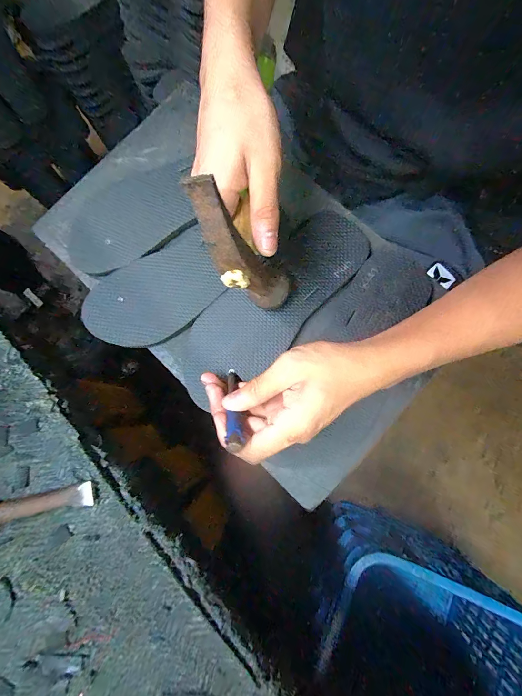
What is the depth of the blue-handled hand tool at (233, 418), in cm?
27.7
